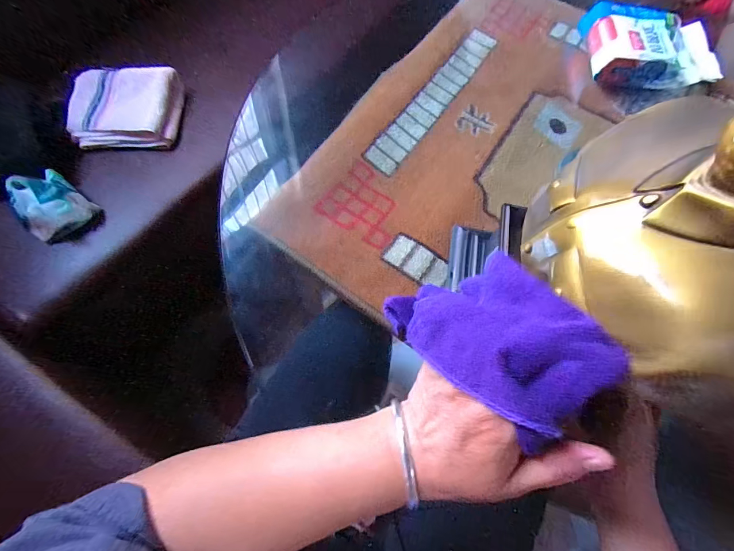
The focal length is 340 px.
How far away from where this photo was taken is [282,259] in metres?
0.367

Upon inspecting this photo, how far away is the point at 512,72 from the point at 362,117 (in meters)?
0.253

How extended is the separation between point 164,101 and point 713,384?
819mm

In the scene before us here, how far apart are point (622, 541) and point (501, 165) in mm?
401

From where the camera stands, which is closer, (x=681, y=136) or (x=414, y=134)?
(x=681, y=136)

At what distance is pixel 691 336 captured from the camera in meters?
0.159

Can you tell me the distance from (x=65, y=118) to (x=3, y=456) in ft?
1.942

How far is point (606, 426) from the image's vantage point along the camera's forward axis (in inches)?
11.67

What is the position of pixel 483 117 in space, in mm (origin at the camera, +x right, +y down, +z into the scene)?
(166, -225, 481)

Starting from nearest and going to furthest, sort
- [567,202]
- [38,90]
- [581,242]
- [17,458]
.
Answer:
1. [581,242]
2. [567,202]
3. [17,458]
4. [38,90]

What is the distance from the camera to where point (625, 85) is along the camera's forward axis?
0.494 meters

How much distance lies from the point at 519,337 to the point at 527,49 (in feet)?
1.766

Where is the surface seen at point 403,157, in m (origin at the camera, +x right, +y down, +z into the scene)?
(0.049, -0.157, 0.453)

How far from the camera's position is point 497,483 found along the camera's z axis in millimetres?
192

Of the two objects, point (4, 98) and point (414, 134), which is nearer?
point (414, 134)

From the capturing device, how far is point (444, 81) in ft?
1.646

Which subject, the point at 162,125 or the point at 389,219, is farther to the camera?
the point at 162,125

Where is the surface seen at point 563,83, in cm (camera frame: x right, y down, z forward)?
(30.4, -29.7, 52.2)

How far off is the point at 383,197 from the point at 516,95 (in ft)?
0.881

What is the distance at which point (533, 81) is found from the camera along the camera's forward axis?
1.660ft

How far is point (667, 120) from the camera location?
20.6 centimetres

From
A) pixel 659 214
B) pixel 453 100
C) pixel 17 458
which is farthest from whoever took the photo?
pixel 453 100

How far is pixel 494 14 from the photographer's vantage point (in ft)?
1.849
